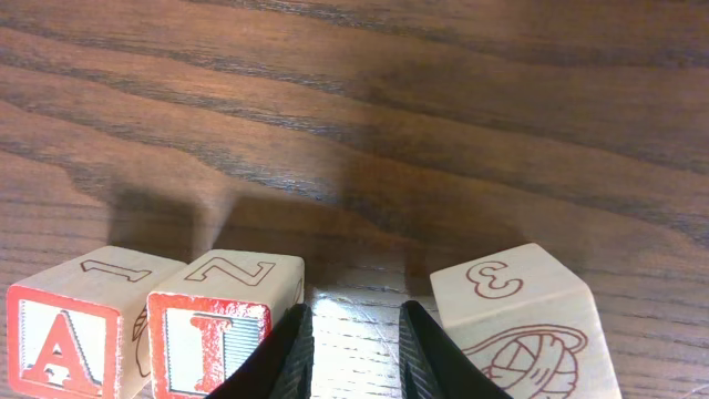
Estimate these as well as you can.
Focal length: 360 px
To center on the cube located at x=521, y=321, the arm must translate right.
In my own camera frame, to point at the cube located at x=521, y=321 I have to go up.
